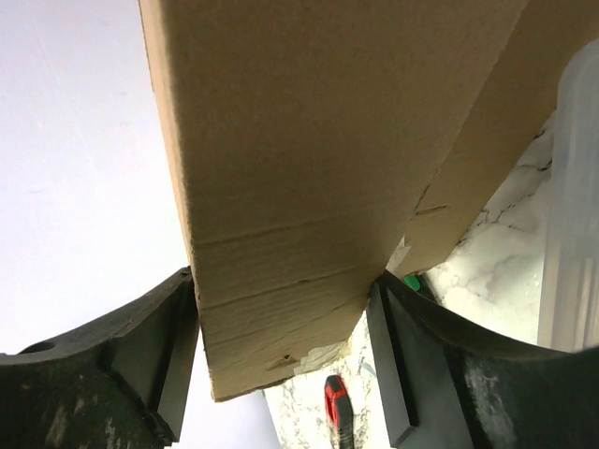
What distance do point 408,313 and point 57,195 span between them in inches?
24.77

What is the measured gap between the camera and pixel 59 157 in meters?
0.518

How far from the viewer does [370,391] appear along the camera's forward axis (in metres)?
0.326

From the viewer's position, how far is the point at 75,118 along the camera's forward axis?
0.484m

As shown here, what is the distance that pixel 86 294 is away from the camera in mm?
771

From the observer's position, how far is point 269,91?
5.3 cm

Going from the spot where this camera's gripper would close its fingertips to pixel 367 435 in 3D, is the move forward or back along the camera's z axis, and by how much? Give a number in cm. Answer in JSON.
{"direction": "forward", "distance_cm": 20.5}

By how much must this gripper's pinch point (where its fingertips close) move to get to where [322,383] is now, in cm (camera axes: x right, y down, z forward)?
(3.1, 17.8, 31.1)

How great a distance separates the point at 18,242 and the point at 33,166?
0.567 ft

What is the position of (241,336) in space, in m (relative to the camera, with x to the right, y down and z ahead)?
(-0.020, 0.035, 0.118)

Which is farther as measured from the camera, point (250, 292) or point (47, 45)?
point (47, 45)

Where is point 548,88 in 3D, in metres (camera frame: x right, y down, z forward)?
(0.079, -0.045, 0.116)

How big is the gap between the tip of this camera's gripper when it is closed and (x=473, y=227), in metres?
0.093

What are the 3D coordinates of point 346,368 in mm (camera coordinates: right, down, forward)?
(45, 142, 370)

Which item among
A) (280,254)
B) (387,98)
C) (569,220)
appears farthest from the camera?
(569,220)

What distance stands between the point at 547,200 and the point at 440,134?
89 mm

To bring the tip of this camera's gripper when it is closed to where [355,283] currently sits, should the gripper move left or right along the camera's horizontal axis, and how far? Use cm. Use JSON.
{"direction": "right", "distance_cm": 2.3}

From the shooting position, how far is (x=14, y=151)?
0.488 metres

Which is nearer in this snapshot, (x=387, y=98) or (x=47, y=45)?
(x=387, y=98)

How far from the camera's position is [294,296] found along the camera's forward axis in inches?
4.34

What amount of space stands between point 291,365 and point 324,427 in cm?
38.7

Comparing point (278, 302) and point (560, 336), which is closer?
point (278, 302)

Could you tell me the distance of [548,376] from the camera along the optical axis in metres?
0.043

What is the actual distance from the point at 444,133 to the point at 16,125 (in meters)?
0.567

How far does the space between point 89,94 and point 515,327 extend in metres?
0.526

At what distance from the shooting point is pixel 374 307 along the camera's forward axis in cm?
13.0

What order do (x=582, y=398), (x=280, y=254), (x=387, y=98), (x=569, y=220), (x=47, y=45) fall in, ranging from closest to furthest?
(x=582, y=398) < (x=387, y=98) < (x=280, y=254) < (x=569, y=220) < (x=47, y=45)
